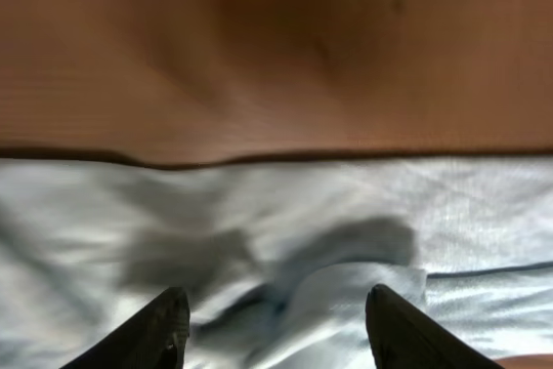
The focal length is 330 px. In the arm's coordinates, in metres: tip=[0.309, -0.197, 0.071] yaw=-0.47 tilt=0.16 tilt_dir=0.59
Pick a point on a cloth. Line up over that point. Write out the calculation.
Cloth: at (78, 235)
Going straight down, the gripper lands at: (263, 202)
Gap right in the picture ≈ -0.096 m
Gap up in the picture ≈ -0.018 m
Picture right, in the arm's axes = (cos(yaw), sin(yaw)) = (cos(-0.47), sin(-0.47)) = (0.892, -0.453)
Picture up, in the arm's axes = (-sin(yaw), cos(yaw)) = (0.453, 0.892)
Move = gap right · picture right + gap up · picture up = -0.096 · (0.892, -0.453) + (-0.018) · (0.453, 0.892) = (-0.094, 0.027) m
Goal = tip + move = (0.309, -0.197) + (-0.094, 0.027) = (0.215, -0.170) m
Distance to move = √((-0.094)² + 0.027²) = 0.098 m
Lined up before moving (within 0.02 m)? 0.098 ≥ 0.02, so no
